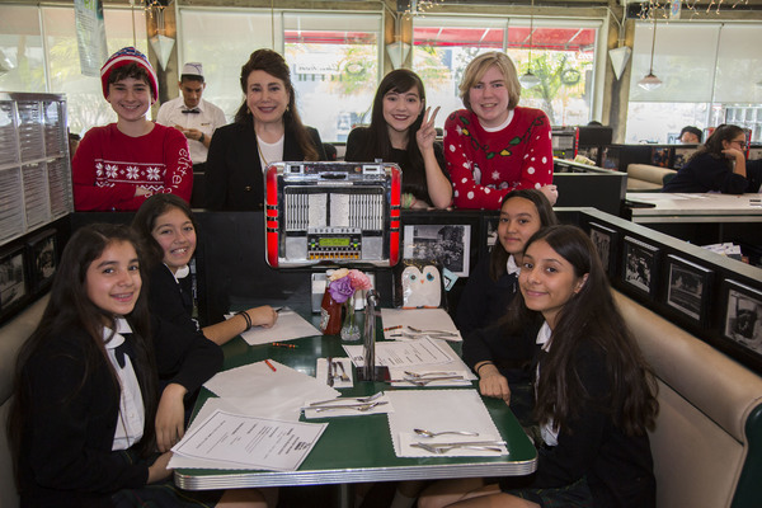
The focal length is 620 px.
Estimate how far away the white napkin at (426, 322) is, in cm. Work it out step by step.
Opposite edges: (381, 323), (456, 326)
Actual size across the view ≈ 28.2 cm
Size in pixels = √((456 - 381)² + (326 - 323)²) = 75 px
Depth = focal length · actual size / size in pixels = 620 · 28.2 / 75 = 233.1 cm
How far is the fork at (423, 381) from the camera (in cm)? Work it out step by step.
Opposite edges: (390, 384), (467, 380)
Actual size across the view ≈ 23.0 cm
Size in pixels = √((467 - 390)² + (384 - 380)²) = 77 px
Depth = focal length · actual size / size in pixels = 620 · 23.0 / 77 = 185.2 cm
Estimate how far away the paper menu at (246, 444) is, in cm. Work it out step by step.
Opposite edges: (180, 440), (316, 443)
Actual size across the view ≈ 32.5 cm
Size in pixels = √((316 - 180)² + (443 - 440)²) = 136 px
Depth = focal length · actual size / size in pixels = 620 · 32.5 / 136 = 148.2 cm
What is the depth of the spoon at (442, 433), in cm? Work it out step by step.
Opposite edges: (413, 432), (478, 435)
Actual size across the view ≈ 15.9 cm
Size in pixels = √((478 - 413)² + (435 - 432)²) = 65 px
Depth = focal length · actual size / size in pixels = 620 · 15.9 / 65 = 151.7 cm
